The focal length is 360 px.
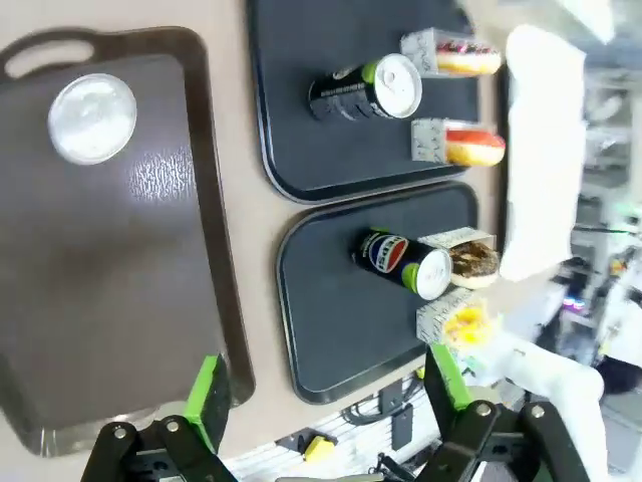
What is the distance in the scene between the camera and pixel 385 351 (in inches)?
20.64

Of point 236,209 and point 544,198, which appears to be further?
point 544,198

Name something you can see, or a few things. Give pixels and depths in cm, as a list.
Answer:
- desk (255, 261): 37.4 cm

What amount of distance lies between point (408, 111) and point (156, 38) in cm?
22.4

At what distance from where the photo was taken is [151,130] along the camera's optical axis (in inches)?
11.01

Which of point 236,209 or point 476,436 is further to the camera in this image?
point 236,209

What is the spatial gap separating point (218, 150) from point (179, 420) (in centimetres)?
27.5

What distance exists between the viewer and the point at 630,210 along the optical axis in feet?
5.55

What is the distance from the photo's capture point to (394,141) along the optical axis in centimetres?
42.3

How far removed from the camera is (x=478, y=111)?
19.28 inches

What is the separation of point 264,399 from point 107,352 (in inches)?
7.99

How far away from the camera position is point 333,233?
41.3 centimetres

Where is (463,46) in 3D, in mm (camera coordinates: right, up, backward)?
(152, 237, -337)

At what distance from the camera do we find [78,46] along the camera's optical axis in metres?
0.21

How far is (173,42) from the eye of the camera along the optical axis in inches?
10.06

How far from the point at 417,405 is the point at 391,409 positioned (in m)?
0.11

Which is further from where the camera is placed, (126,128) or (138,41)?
(138,41)

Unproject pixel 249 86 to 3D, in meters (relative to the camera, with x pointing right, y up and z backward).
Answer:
(-0.075, 0.166, -0.317)
